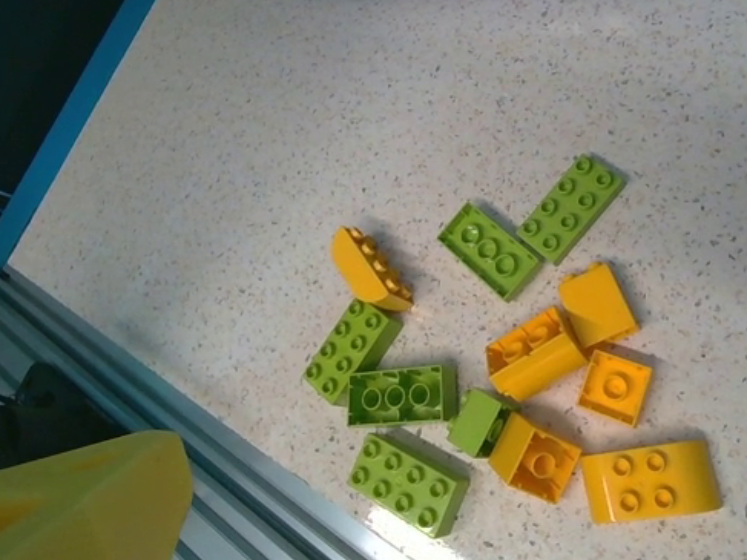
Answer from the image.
How wide does the hand have to open to take the green brick @ (398,477), in inches? Reply in plain English. I'd estimate 1.3 inches.
Does a 1 inch opening suffice to grasp the orange lego @ (534,462) across its width? No.
How far does the green brick @ (398,477) extend at its longest, in inches? Reply in plain English. That's around 2.6 inches.
I want to know how far the orange lego @ (534,462) is from the camera. Measure in inches. Reply in plain English. It's 12.0 inches away.
